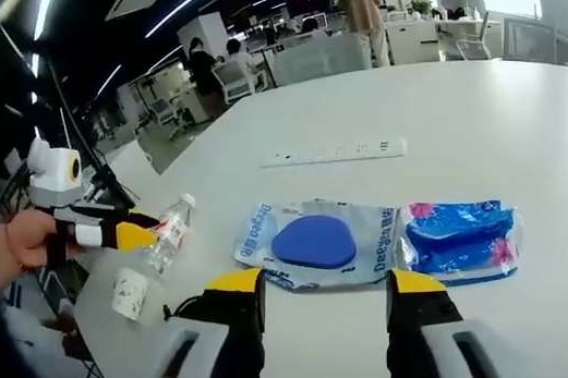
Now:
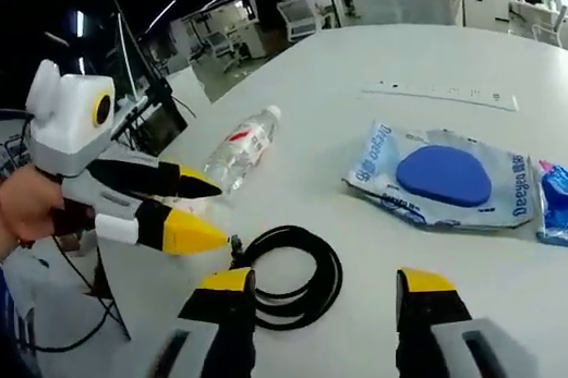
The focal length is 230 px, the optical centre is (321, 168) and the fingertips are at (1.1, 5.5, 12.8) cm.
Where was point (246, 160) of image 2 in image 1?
[170, 244]
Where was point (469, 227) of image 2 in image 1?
[331, 287]
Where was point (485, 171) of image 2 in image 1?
[351, 232]
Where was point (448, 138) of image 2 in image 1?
[320, 206]
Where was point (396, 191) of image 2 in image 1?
[270, 262]
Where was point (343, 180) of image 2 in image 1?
[232, 257]
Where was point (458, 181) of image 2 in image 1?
[324, 246]
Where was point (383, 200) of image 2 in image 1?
[261, 271]
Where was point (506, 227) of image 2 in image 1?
[365, 283]
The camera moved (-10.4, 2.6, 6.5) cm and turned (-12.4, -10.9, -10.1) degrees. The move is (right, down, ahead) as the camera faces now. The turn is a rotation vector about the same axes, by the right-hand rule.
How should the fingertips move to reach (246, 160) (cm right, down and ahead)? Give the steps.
In image 1: (170, 244)
Lens distortion: too large to triangulate
Depth: about 31.8 cm
Right of the camera: about -10.7 cm
Down from the camera: about -1.1 cm
Offset = (right, down, depth) - fingertips = (-10.7, -1.1, 31.8) - (1.1, 5.5, 12.8) = (-11.8, -6.6, 19.0) cm
Would the fingertips close on that exact spot? no
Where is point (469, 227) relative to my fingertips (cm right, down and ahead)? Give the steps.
In image 1: (331, 287)
Lens distortion: too large to triangulate
Depth: about 18.1 cm
Right of the camera: about 14.1 cm
Down from the camera: about 5.6 cm
Offset = (right, down, depth) - fingertips = (14.1, 5.6, 18.1) - (1.1, 5.5, 12.8) = (13.0, 0.1, 5.3) cm
Would the fingertips close on that exact spot? no
